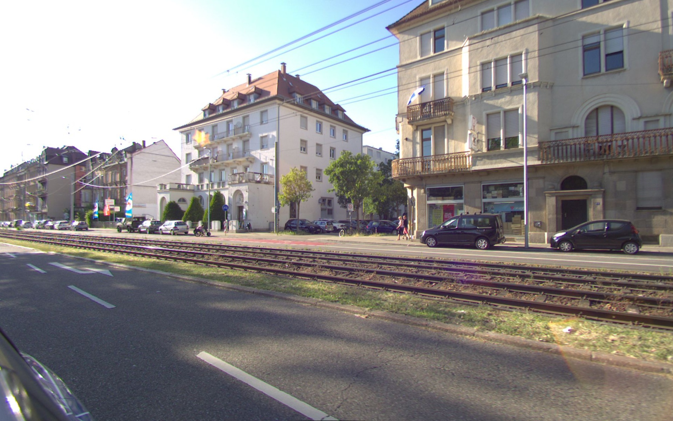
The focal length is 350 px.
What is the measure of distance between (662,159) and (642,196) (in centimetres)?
191

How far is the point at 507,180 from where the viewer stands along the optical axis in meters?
21.6

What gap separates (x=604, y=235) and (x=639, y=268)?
19.7 ft

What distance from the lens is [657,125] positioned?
17.4 metres

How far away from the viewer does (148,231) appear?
134ft

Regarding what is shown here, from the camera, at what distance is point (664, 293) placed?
6.64 meters

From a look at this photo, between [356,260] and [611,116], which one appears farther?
[611,116]

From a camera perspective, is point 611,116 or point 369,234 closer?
point 611,116

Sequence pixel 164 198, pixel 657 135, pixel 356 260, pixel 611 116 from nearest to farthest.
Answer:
pixel 356 260 → pixel 657 135 → pixel 611 116 → pixel 164 198

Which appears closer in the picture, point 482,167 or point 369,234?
point 482,167

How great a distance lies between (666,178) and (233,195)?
124 feet

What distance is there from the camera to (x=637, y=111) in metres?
17.8

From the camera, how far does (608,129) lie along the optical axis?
61.8 ft

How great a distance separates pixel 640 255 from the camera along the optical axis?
14301 millimetres

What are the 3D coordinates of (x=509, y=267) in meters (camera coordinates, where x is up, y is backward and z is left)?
(-1.61, -9.99, -5.09)

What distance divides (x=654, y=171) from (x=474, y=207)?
28.9 ft

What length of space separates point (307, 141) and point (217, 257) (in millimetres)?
36360

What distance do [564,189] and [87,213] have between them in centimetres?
7514

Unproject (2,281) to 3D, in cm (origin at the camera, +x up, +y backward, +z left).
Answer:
(-172, -855, 804)

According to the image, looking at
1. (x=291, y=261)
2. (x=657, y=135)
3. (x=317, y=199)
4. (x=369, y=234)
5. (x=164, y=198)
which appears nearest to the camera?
(x=291, y=261)

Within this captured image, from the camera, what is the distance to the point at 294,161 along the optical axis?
46102 millimetres

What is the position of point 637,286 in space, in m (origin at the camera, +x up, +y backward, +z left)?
(-1.52, -7.16, -6.27)

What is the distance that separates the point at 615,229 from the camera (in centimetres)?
1513
